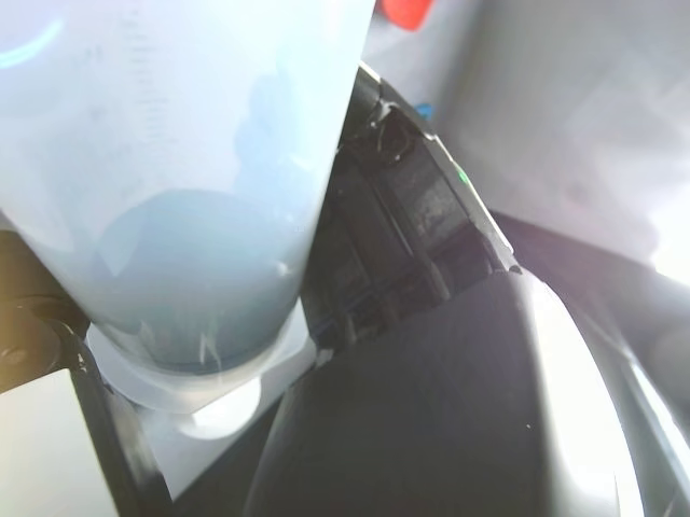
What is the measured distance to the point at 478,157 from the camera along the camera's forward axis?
0.419 metres

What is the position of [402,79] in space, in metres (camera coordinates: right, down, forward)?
(0.028, -0.139, 0.257)

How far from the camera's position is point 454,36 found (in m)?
0.271

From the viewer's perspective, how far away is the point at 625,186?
13.98 inches

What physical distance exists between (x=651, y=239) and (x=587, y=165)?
0.111 m

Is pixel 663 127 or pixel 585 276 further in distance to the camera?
pixel 585 276

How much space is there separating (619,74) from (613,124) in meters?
0.045

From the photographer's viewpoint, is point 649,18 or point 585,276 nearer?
point 649,18

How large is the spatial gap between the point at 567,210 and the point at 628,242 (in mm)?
74

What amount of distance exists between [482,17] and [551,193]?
0.204 m

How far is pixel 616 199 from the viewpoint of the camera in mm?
369

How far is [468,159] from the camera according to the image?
0.429 meters

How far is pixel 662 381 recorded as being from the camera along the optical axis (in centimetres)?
43.9

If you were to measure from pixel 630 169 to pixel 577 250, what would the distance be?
114 millimetres

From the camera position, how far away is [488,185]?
43.7 cm

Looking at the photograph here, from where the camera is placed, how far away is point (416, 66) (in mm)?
259

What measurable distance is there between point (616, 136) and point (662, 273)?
174mm

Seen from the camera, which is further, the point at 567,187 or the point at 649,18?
the point at 567,187

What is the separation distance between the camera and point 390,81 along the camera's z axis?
248mm

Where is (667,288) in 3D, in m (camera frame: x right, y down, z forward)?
(0.348, 0.023, 0.396)

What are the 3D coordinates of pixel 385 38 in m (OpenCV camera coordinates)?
(0.012, -0.139, 0.210)
